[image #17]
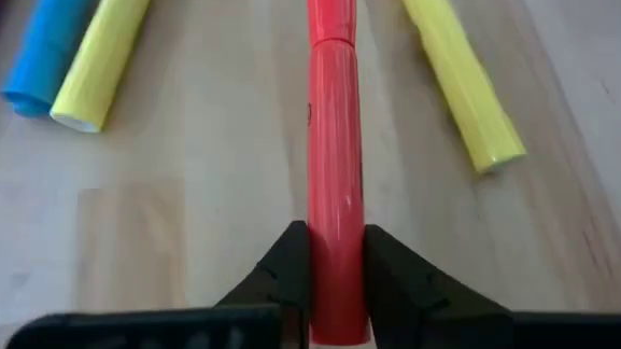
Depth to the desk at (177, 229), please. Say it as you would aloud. Fourteen centimetres.
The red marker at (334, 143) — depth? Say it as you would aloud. Ten centimetres.
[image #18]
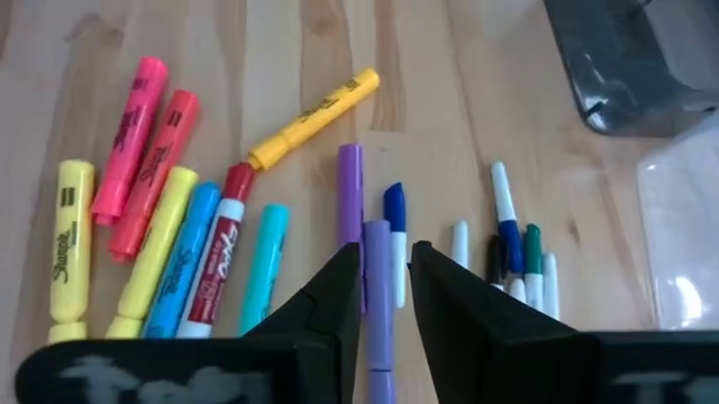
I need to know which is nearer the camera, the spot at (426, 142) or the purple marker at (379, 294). The purple marker at (379, 294).
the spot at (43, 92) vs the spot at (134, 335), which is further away The spot at (43, 92).
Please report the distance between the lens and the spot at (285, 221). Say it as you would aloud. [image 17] Fourteen centimetres.
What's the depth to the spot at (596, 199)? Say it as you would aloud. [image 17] Fifteen centimetres.
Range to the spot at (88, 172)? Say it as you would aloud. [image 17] Fifteen centimetres.
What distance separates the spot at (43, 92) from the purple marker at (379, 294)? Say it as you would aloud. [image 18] Twenty-seven centimetres.
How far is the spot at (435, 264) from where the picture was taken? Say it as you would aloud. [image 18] Nine centimetres.
